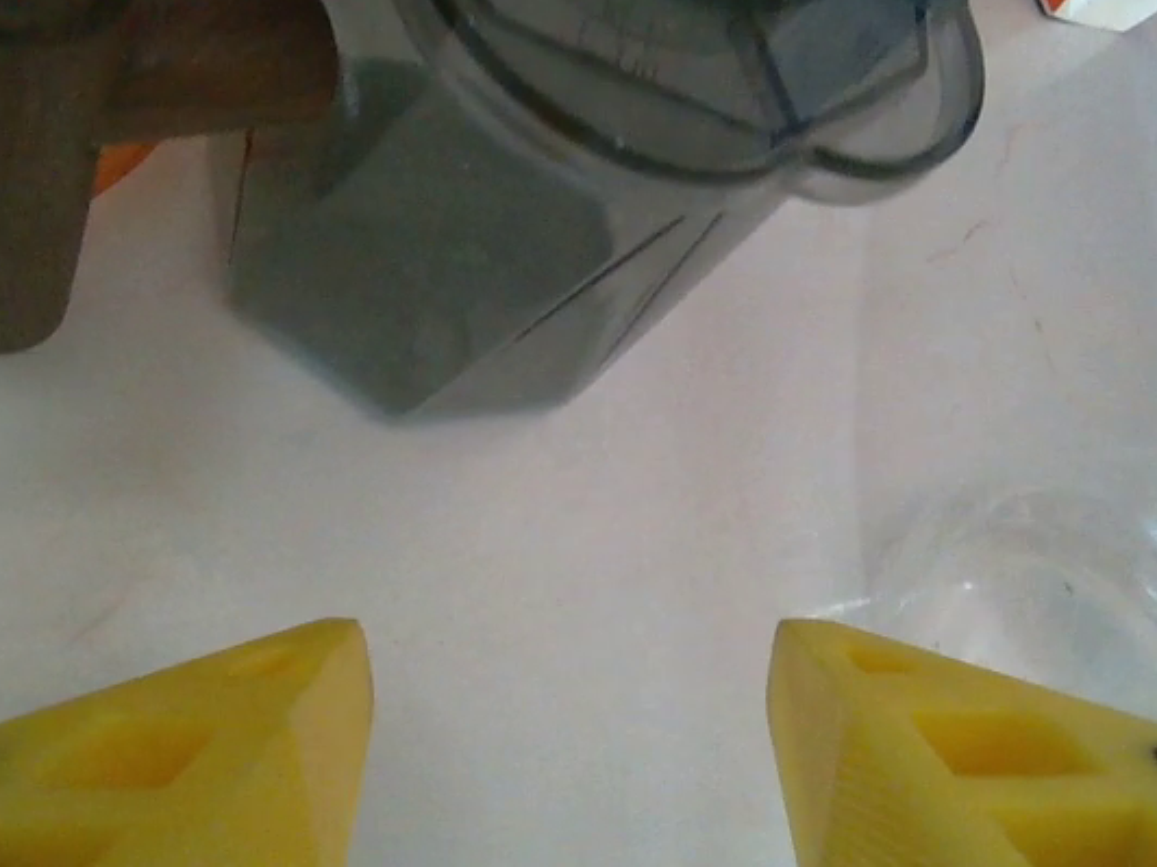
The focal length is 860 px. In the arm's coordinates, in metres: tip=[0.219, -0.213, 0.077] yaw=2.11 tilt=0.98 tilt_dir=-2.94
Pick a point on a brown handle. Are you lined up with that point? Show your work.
Brown handle: at (22, 53)
Where the gripper would land if lowered vertically: (406, 697)
Offset right in the image ≈ -0.060 m
Offset up in the image ≈ 0.042 m
Image right, in the arm's axes = (cos(yaw), sin(yaw)) = (cos(2.11), sin(2.11)) = (-0.513, 0.858)
Image up, in the arm's axes = (-sin(yaw), cos(yaw)) = (-0.858, -0.513)
Move = offset right × image right + offset up × image up = -0.060 × (-0.513, 0.858) + 0.042 × (-0.858, -0.513) = (-0.005, -0.073) m
New position = tip + move = (0.219, -0.213) + (-0.005, -0.073) = (0.214, -0.286) m
Distance to move = √((-0.005)² + (-0.073)²) = 0.073 m
Lined up (within 0.02 m)? 0.073 ≥ 0.02, so no
